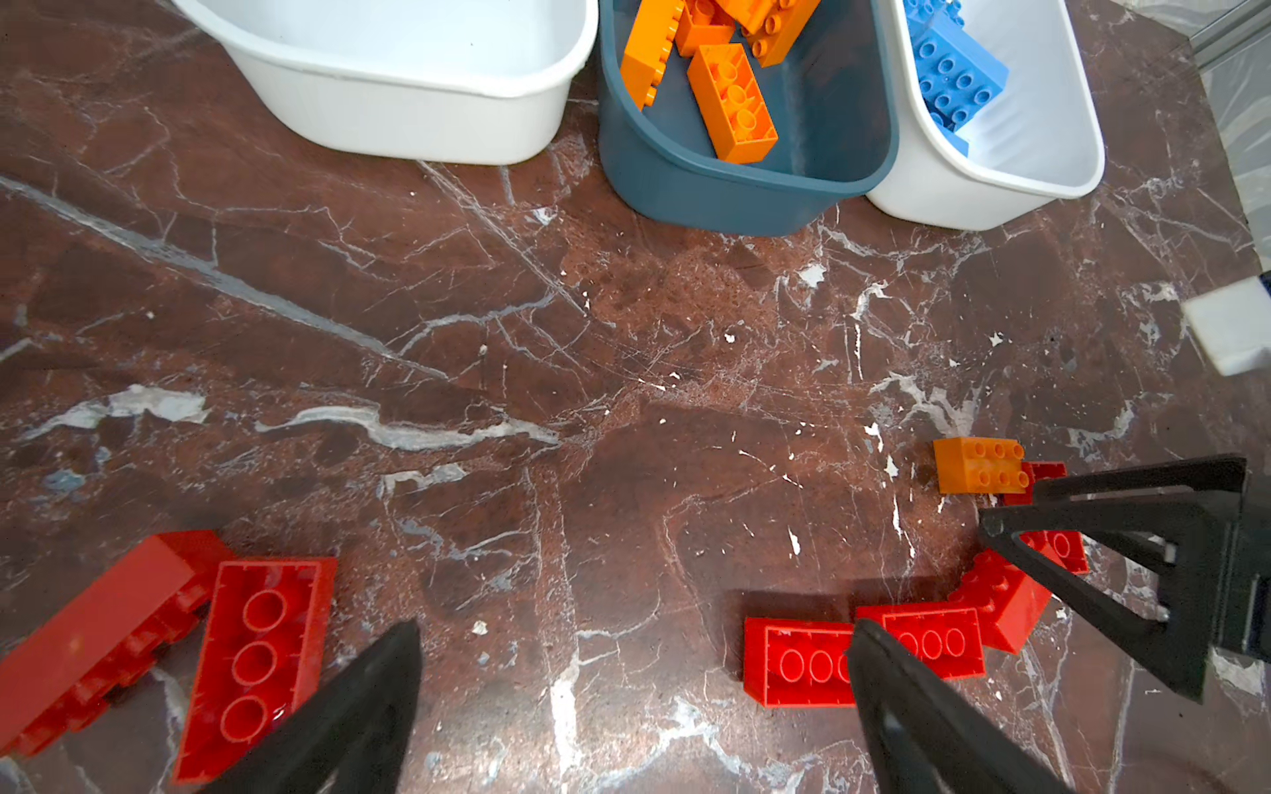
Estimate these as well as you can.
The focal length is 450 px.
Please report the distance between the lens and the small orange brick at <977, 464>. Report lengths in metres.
The camera is 0.271 m from the small orange brick at <977, 464>.

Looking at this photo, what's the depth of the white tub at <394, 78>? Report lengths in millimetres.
About 168 mm.

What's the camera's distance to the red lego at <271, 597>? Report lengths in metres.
0.163 m or so.

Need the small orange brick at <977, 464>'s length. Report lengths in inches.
around 2.1 in

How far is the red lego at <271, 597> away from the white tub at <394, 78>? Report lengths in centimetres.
Somewhere around 18.6 cm.

